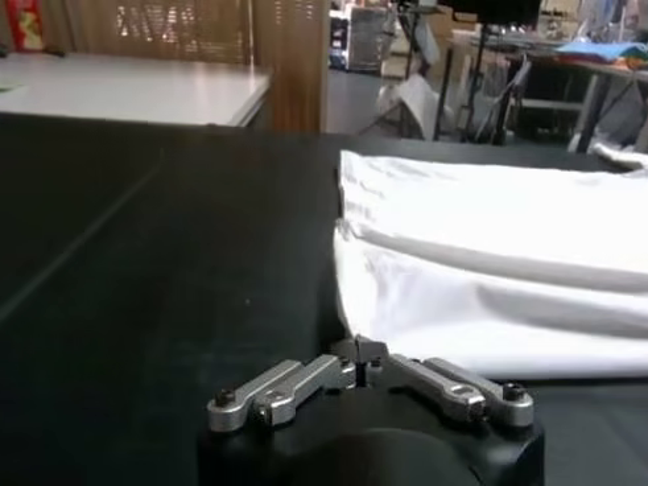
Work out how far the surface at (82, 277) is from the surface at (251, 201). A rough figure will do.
I get 156 millimetres.
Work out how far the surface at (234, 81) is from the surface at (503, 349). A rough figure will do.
I get 829 millimetres.
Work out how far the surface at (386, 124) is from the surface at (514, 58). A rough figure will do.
I get 1679 millimetres.
